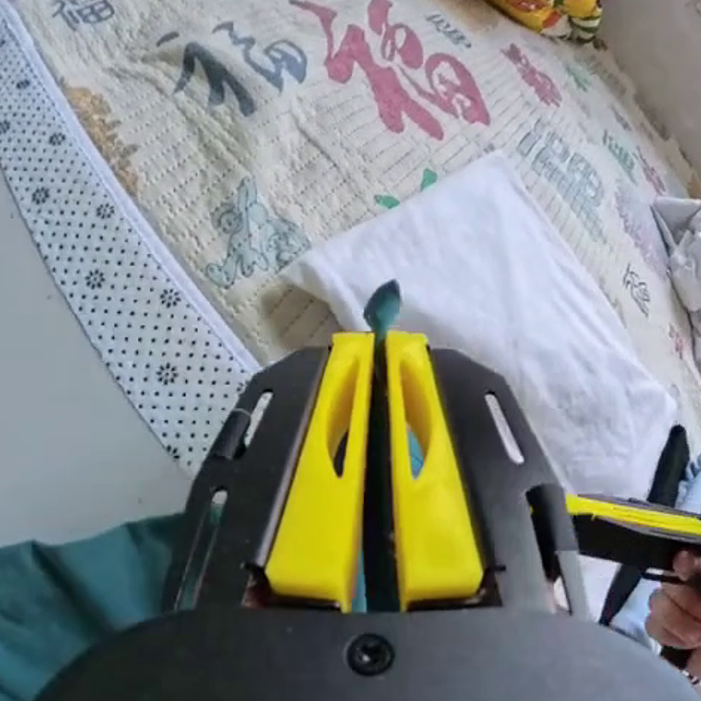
- Can you tell how far point (253, 309) is from the camera, in inches? Just the number.
= 12.6
- How far does point (620, 17) lie from the point of view of this shot, in inches? Just the number.
= 42.3
- Find the distance between point (620, 17) and point (565, 158). Report lengths in inches. Just the number.
= 48.0
- Estimate the real-world distance between point (425, 107) and point (294, 27). Report lengths in inches. Just the number.
= 7.8
- I need to know: is point (612, 296) nearer the camera than point (294, 27) is?
= no
- If I'm looking through this camera, how far away is point (648, 232), in inches? Just the number.
= 29.1
- Need depth of point (425, 107) from the camera. Report lengths in inches. Just the number.
= 19.0
- Depth reading at point (565, 158), in inches? Just the number.
= 25.1
